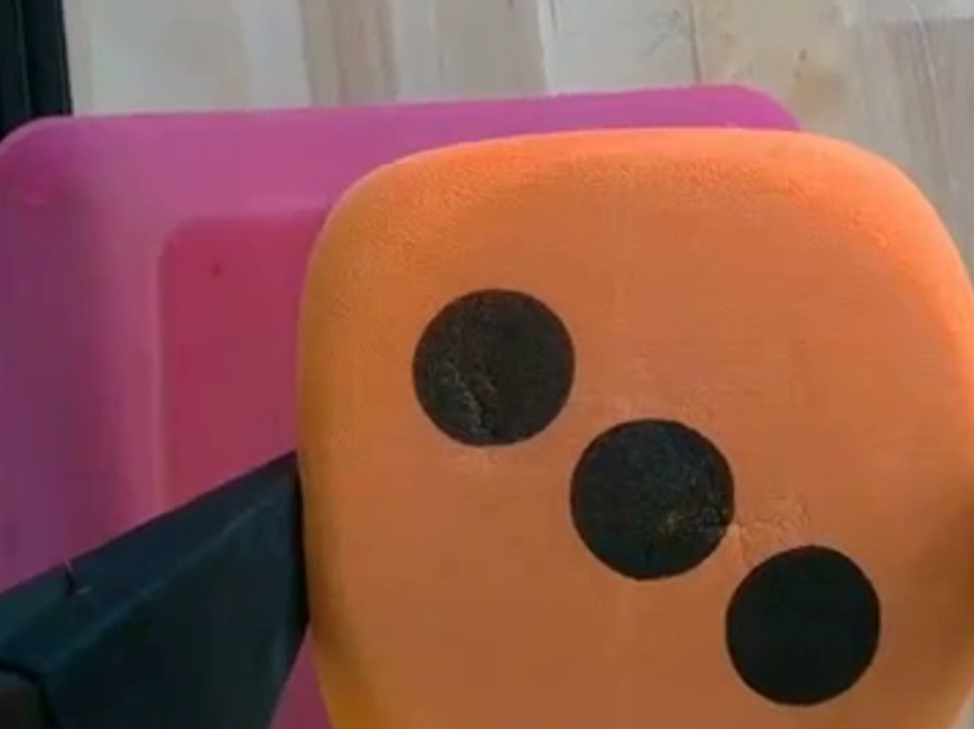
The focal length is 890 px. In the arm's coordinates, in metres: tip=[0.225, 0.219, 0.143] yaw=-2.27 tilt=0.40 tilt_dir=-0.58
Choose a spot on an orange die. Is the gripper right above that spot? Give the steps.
Orange die: at (645, 487)
Going straight down, the gripper lands at: (671, 493)
Offset right in the image ≈ -0.003 m
Offset up in the image ≈ 0.004 m
Image right, in the arm's axes = (cos(yaw), sin(yaw)) = (cos(-2.27), sin(-2.27)) = (-0.644, -0.765)
Image up, in the arm's axes = (-sin(yaw), cos(yaw)) = (0.765, -0.644)
Move = offset right * image right + offset up * image up = -0.003 * (-0.644, -0.765) + 0.004 * (0.765, -0.644) = (0.005, 0.000) m
New position = tip + move = (0.225, 0.219) + (0.005, 0.000) = (0.230, 0.219) m
Distance to move = sqrt(0.005^2 + 0.000^2) = 0.005 m
Lined up (within 0.02 m)? 0.005 < 0.02, so yes
